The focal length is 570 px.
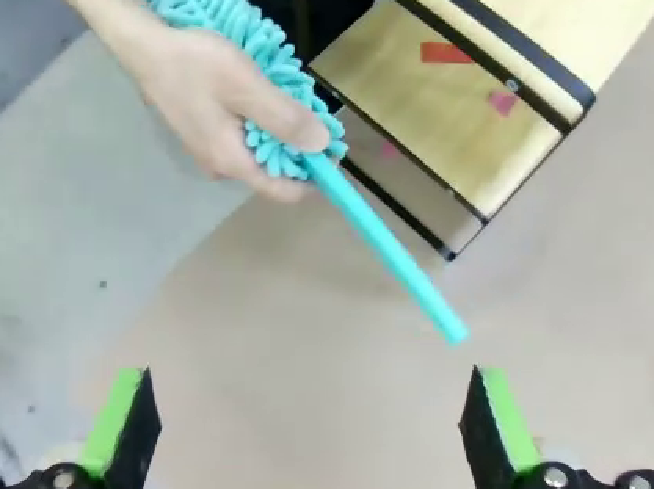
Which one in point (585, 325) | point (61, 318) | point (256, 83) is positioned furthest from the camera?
point (61, 318)

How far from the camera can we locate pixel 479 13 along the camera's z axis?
26.8 cm

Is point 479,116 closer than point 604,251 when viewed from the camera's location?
Yes

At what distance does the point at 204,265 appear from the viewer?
598 mm

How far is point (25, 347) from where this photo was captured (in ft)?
4.852

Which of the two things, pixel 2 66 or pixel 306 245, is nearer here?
pixel 306 245

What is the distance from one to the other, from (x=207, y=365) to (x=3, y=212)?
1.361 meters

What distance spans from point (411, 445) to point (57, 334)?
4.155 ft

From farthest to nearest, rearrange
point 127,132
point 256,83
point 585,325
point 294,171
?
point 127,132
point 585,325
point 294,171
point 256,83

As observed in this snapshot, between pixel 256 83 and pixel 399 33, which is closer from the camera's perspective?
pixel 256 83

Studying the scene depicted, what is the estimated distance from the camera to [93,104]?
1.649 m

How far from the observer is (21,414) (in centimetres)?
143.3

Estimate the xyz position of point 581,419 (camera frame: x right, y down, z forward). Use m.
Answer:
(0.272, 0.188, 0.550)

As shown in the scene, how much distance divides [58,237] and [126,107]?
0.449 metres

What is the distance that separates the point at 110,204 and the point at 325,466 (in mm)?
1248

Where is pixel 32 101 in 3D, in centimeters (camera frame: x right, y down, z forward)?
(-97.1, -46.7, 166.3)

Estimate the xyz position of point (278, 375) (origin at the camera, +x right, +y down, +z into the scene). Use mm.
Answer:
(-49, 134, 571)

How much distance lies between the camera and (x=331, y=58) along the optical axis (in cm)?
47.0

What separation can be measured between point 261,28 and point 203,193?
1.267m

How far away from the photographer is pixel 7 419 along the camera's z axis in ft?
4.686

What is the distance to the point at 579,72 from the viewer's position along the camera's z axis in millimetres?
268

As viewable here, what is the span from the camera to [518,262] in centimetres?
59.0

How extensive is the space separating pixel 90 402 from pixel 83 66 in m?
1.449
